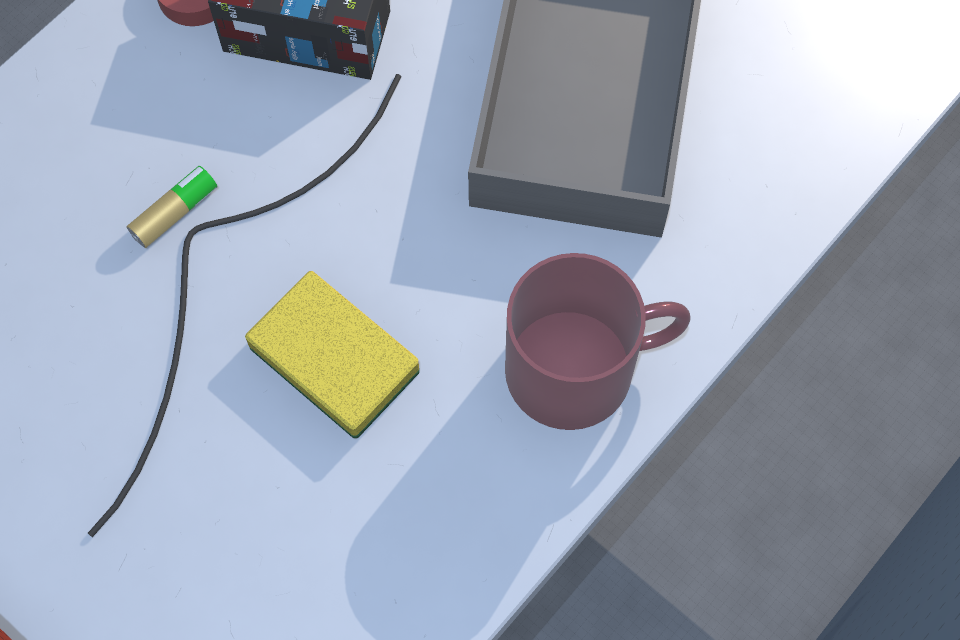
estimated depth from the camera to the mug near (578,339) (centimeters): 108.8
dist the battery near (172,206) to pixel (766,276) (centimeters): 43.5
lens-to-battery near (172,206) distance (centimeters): 111.1
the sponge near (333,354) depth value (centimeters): 106.3
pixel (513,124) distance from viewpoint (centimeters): 115.4
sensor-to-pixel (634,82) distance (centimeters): 116.6
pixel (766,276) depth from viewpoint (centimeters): 111.0
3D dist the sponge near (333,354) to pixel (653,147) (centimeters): 29.0
